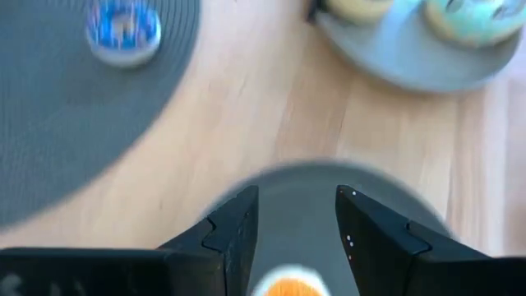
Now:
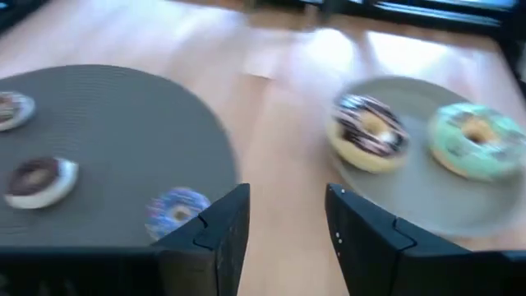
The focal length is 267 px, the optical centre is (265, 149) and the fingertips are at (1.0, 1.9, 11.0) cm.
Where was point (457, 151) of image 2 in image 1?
[453, 2]
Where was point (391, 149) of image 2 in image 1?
out of view
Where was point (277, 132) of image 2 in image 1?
out of view
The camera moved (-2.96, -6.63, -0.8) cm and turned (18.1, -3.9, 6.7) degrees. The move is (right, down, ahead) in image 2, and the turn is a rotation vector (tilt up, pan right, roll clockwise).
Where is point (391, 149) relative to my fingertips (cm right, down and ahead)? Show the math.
In image 1: out of view, so can't triangulate
Estimated depth ~ 25.1 cm
Right of the camera ~ 12.0 cm
Down from the camera ~ -0.1 cm
From the fingertips = (right, down, depth) - fingertips = (12.0, -0.1, 25.1) - (1.0, 1.9, 11.0) = (11.0, -2.0, 14.1) cm
Is that point where the fingertips would close? no
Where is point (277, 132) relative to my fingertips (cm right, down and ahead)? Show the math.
In image 1: out of view, so can't triangulate
Estimated depth ~ 31.8 cm
Right of the camera = (x - centre x) * depth / focal length = (277 - 265) * 31.8 / 267 = 1.4 cm
Down from the camera = (y - centre y) * depth / focal length = (132 - 149) * 31.8 / 267 = -2.0 cm
From the fingertips = (right, down, depth) - fingertips = (1.4, -2.0, 31.8) - (1.0, 1.9, 11.0) = (0.4, -3.9, 20.8) cm
Is that point where the fingertips would close? no
